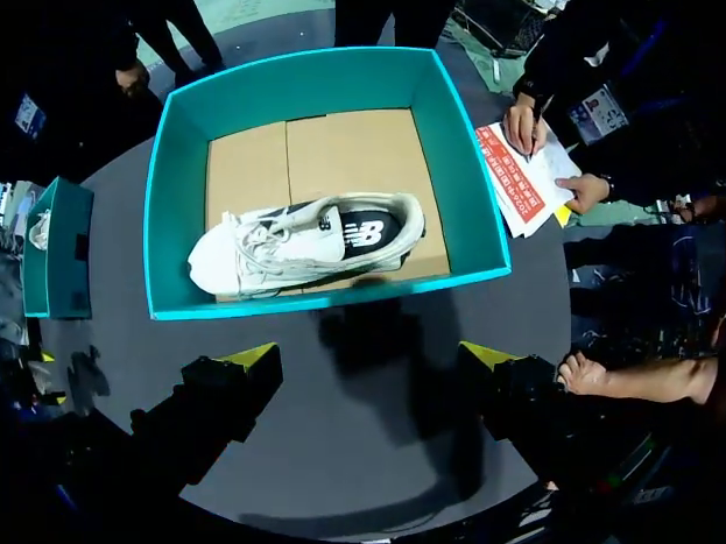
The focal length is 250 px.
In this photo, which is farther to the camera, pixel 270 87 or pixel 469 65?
pixel 469 65

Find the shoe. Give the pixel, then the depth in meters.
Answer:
(305, 241), 0.234 meters

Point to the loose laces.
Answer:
(265,241)

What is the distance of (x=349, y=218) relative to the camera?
28.5 centimetres

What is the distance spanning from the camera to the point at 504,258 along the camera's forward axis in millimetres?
208

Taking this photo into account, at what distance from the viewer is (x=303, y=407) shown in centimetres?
32.2

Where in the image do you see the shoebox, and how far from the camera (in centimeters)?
[177,212], 24.4 centimeters

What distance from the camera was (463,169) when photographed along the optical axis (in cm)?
24.8

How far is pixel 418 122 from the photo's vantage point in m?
0.33

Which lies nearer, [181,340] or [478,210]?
[478,210]

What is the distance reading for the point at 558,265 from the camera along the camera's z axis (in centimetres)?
36.5

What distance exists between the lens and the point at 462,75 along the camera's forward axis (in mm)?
1220

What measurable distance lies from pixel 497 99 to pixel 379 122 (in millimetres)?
295

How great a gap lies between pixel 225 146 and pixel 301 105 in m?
0.14

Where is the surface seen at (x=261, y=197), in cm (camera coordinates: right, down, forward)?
(-14.8, -10.7, 32.6)

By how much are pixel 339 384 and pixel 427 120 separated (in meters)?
0.40

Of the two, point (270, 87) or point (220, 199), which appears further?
point (220, 199)

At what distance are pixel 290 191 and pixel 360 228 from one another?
12.9 cm

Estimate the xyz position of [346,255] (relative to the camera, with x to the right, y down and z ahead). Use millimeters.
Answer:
(-19, -19, 281)

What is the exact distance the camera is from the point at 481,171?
0.21 meters
